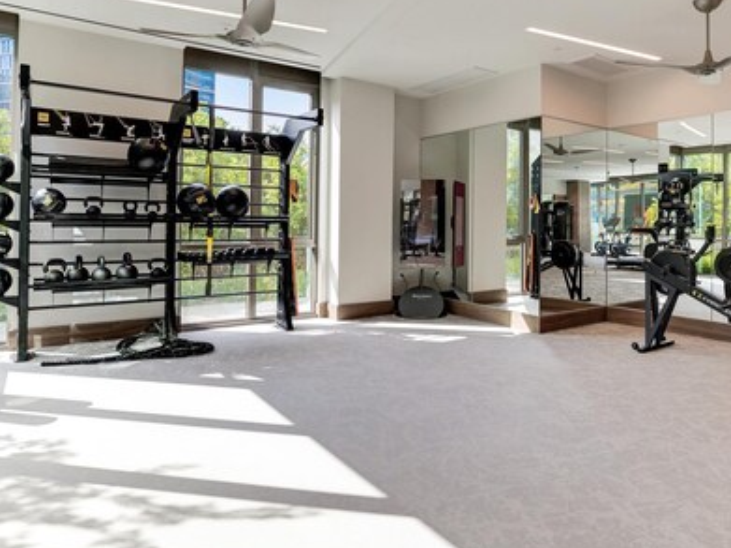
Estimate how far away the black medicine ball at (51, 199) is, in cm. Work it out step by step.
Edge pixels: (31, 201), (66, 201)
Physical size ≈ 34.5 cm
Size in the image = 66 - 31 = 35 px
Focal length ≈ 540 px
Distance = focal length × physical size / size in the image = 540 × 34.5 / 35 = 532.3 cm
